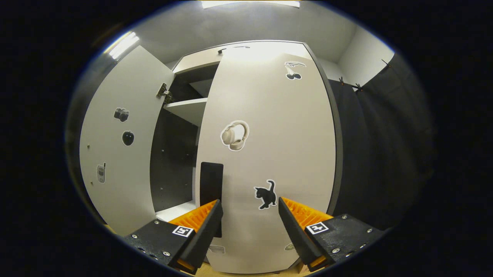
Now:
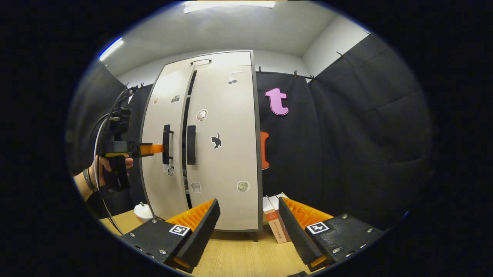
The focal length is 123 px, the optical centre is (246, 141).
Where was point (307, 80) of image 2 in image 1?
[354, 90]
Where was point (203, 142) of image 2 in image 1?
[239, 194]
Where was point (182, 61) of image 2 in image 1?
[207, 50]
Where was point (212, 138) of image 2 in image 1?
[258, 188]
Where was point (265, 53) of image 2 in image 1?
hidden
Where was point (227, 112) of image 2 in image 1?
[290, 134]
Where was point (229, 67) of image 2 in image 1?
[282, 56]
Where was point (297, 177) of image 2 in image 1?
[339, 209]
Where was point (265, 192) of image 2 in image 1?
hidden
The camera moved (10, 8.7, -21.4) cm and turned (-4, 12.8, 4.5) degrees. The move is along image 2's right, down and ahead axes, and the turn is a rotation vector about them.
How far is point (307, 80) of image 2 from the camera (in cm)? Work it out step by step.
Same point in image 1: (354, 90)
Lens distortion: too large to triangulate
Depth: about 108.0 cm
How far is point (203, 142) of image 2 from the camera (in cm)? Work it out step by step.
Same point in image 1: (239, 194)
Lens distortion: too large to triangulate
Depth: about 40.9 cm
